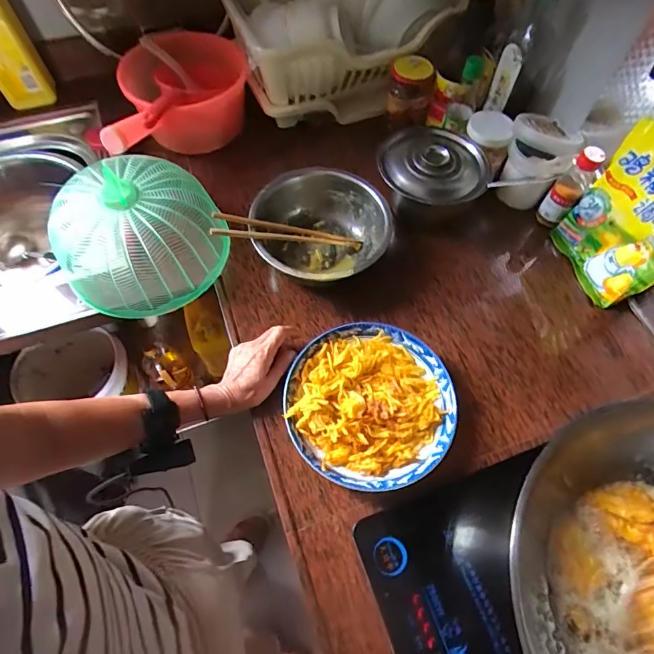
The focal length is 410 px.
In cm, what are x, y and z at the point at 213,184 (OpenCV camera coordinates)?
(-21.2, -26.7, 77.6)

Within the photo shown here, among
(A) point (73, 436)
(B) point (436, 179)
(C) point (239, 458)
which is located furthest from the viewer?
(C) point (239, 458)

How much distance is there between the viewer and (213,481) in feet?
6.986

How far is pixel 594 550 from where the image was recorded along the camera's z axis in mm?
426

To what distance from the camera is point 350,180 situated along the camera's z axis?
643 mm

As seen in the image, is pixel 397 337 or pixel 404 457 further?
pixel 397 337

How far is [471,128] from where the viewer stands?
668 millimetres

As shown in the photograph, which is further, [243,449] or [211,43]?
[243,449]

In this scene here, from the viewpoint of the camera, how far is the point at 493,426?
1.770 ft

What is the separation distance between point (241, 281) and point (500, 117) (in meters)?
0.488

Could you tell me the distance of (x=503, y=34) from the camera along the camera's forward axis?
2.091 ft

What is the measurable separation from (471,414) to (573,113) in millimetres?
484

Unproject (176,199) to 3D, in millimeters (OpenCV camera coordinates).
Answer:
(-209, -177, 578)

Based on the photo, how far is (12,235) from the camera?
2.654ft

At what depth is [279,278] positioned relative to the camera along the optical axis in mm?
628

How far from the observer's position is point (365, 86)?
0.738m

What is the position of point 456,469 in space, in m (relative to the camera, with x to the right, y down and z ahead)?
(0.162, 0.179, 0.521)

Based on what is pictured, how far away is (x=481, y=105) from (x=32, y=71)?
0.864m

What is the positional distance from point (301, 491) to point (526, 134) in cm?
61.0

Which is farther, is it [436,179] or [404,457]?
[436,179]

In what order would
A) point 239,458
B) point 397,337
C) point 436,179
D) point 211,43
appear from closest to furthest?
point 397,337
point 436,179
point 211,43
point 239,458

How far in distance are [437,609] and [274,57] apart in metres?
0.767

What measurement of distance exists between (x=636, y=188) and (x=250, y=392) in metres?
0.583
